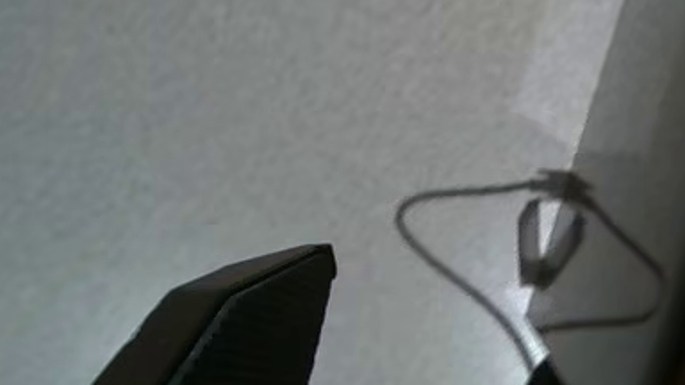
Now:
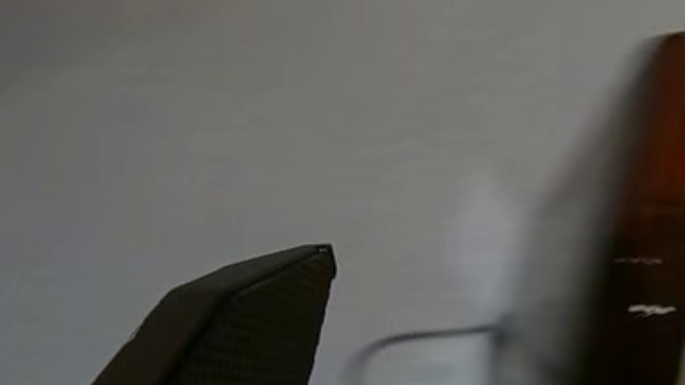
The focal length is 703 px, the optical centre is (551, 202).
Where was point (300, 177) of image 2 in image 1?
out of view
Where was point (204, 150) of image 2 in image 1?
out of view
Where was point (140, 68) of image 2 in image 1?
out of view
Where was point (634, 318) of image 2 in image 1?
moved
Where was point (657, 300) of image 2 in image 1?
moved
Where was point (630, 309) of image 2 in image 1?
moved
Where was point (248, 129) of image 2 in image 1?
out of view
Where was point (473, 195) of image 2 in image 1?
out of view
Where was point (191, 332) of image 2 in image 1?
on the gripper
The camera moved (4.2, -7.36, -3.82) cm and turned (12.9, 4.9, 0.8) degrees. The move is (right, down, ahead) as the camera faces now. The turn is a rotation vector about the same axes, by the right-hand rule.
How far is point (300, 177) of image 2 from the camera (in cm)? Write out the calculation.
Same point in image 1: out of view, so can't triangulate
Depth by eye ≈ 62.7 cm
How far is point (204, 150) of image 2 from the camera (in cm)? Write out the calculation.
Same point in image 1: out of view, so can't triangulate
Depth by eye ≈ 63.2 cm
